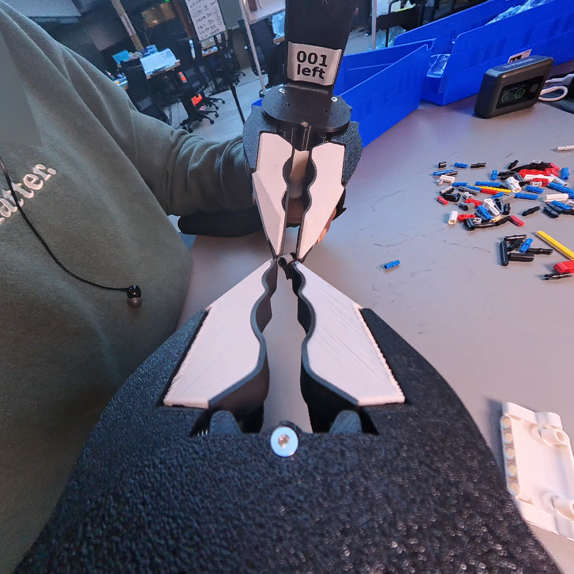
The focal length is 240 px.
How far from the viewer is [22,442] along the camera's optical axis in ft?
0.486

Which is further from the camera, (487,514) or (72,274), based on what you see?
(72,274)

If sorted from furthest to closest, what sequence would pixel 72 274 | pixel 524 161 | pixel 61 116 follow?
1. pixel 524 161
2. pixel 61 116
3. pixel 72 274

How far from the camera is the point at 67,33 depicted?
443.5 cm

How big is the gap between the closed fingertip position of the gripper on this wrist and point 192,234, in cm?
30.4

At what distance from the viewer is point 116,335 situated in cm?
21.3

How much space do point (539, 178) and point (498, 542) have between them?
0.375m

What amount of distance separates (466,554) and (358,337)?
0.051 m

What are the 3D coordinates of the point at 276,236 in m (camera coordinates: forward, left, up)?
(0.154, 0.007, 0.032)

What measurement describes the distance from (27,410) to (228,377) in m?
0.175

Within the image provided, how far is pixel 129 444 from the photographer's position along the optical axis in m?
0.055

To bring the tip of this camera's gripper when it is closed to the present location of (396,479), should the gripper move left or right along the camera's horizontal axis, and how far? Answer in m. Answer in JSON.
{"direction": "right", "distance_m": 0.021}

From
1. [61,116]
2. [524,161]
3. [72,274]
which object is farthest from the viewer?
[524,161]

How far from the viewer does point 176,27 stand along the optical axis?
4.297 meters

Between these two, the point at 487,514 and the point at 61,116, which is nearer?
the point at 487,514

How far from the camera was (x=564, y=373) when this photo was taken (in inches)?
6.17

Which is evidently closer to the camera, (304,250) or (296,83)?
(304,250)

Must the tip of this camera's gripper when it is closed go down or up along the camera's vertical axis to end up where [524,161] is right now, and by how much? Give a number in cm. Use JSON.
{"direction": "up", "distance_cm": 14.5}

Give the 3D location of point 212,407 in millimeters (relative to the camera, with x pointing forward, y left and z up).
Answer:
(63, 19, -31)

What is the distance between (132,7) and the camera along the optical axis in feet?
14.680

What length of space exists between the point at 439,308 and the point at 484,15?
77.4 centimetres

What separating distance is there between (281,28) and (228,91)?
329.0 cm

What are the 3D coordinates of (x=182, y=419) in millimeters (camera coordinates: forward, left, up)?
(59, 26, -33)

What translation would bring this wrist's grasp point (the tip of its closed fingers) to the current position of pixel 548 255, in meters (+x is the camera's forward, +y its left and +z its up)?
(0.061, -0.232, 0.013)

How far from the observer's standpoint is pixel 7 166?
0.179 metres

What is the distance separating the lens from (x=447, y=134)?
40.2cm

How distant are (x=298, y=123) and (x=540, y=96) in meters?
0.497
